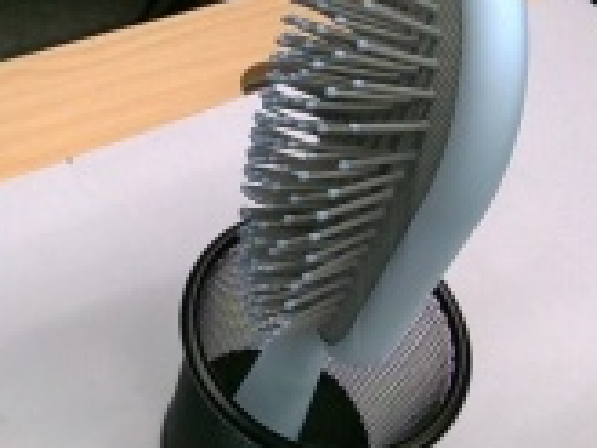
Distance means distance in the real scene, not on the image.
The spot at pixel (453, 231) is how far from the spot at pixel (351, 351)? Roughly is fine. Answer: 53 millimetres
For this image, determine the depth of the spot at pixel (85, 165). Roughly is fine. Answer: 384 millimetres
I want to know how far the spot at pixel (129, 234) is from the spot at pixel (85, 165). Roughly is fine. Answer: 47 millimetres
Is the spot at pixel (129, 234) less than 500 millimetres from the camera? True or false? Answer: true
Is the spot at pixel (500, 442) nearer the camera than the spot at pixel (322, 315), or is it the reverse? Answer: the spot at pixel (322, 315)
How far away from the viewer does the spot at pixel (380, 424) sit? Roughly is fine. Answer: 312 millimetres
